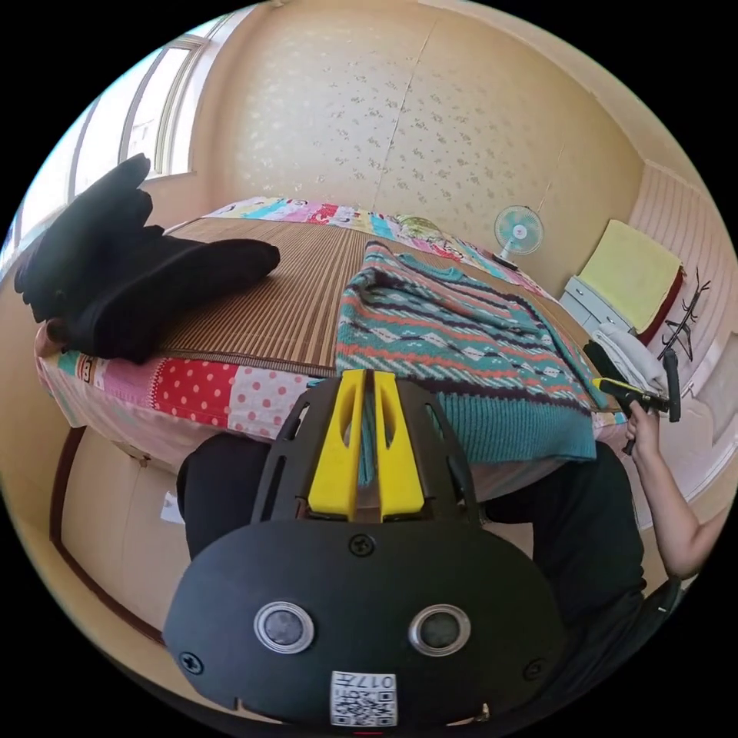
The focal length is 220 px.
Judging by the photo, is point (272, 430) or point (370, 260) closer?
point (272, 430)

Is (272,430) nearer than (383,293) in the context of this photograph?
Yes

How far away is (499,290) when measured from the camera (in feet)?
2.924

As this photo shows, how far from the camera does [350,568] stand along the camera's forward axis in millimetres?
41

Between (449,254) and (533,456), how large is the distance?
1.203 metres

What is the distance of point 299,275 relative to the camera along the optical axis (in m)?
0.486

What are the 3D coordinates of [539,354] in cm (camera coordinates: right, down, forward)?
(46.2, -6.5, 49.3)

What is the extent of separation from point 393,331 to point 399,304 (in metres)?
0.129

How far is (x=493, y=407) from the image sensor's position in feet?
1.049

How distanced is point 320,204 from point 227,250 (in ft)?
5.076

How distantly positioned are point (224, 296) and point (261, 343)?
182 millimetres

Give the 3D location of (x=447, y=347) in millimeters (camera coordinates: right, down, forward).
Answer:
(135, -53, 372)

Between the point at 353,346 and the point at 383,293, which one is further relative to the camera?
the point at 383,293

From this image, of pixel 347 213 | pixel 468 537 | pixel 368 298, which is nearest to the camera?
pixel 468 537

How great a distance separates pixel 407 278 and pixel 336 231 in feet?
1.944

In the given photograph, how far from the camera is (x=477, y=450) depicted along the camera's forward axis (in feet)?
1.000

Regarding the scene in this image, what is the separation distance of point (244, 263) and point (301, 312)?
0.537 ft

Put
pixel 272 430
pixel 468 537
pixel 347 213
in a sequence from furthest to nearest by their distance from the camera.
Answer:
1. pixel 347 213
2. pixel 272 430
3. pixel 468 537

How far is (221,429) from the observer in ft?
0.815

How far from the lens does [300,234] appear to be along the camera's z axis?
74.3 centimetres

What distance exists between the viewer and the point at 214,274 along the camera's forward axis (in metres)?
0.305

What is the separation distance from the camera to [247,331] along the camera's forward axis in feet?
1.030

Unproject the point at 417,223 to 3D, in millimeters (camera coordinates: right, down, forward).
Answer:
(344, -1161, 1373)
